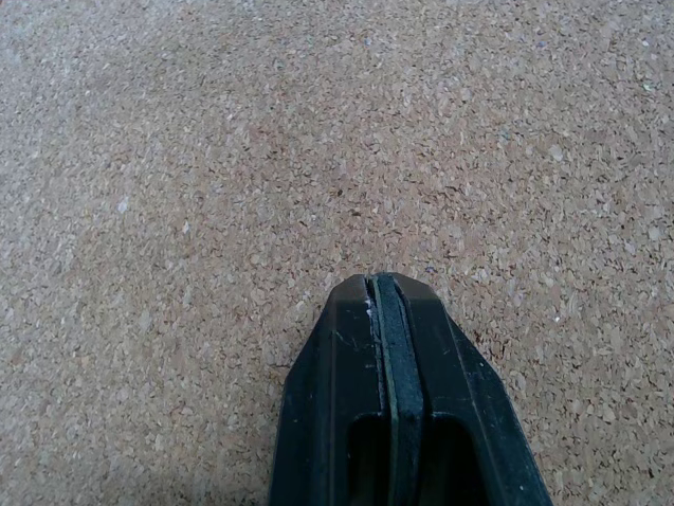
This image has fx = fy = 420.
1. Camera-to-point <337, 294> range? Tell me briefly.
Looks like 8.5 cm.
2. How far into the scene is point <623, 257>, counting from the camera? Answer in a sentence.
I'd say 10.1 cm.
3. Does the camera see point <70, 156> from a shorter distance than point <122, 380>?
No.
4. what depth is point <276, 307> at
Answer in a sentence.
I'd say 11.1 cm.
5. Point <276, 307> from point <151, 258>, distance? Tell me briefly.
Around 4.2 cm, point to point.
